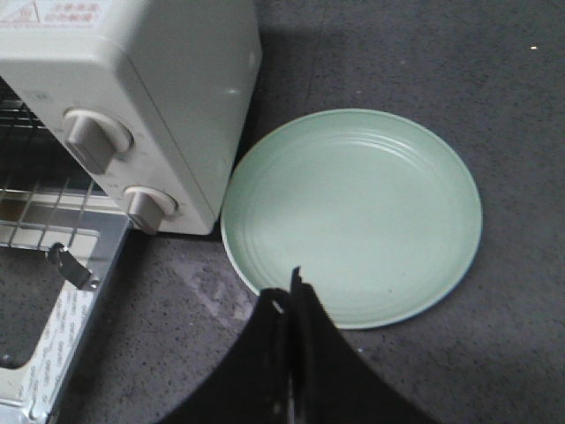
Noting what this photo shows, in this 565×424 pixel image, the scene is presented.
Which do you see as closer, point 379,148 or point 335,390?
point 335,390

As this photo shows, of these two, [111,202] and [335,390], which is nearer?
[335,390]

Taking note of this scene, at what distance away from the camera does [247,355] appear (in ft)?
0.264

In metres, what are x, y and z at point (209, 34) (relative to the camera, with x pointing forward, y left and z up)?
(0.285, 0.046, 0.109)

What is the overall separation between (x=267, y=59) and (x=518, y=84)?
0.821 ft

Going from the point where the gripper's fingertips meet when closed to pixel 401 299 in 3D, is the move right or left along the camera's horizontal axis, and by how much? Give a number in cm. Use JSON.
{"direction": "right", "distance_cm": 8.3}

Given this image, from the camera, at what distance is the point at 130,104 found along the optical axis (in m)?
0.210

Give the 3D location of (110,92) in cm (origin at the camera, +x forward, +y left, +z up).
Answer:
(20.3, 7.9, 5.1)

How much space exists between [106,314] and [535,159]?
373 millimetres

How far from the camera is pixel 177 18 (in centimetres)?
23.7

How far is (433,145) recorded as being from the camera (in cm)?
35.8

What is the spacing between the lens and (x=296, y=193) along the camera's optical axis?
1.222ft

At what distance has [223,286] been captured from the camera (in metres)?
0.342

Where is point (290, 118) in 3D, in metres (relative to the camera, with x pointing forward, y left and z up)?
(0.425, -0.010, 0.081)

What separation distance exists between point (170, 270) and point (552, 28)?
444mm

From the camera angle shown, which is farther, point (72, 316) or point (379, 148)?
point (379, 148)

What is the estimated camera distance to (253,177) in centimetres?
36.8

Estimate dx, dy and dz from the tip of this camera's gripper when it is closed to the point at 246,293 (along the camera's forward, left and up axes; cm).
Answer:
(22.0, 2.9, -3.9)

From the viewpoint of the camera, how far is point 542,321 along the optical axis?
0.303 metres

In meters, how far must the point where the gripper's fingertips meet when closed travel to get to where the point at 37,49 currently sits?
0.165

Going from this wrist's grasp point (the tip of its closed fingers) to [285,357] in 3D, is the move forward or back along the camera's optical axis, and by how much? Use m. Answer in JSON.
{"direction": "back", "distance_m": 0.025}

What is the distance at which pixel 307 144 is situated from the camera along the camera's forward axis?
38.6 cm

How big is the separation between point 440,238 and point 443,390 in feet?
0.349

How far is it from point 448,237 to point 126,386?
25.9cm

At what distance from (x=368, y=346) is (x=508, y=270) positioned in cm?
11.9

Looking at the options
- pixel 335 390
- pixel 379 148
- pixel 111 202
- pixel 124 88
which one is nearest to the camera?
pixel 335 390

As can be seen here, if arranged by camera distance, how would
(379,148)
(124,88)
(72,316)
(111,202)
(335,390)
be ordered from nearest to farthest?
(335,390)
(124,88)
(72,316)
(111,202)
(379,148)
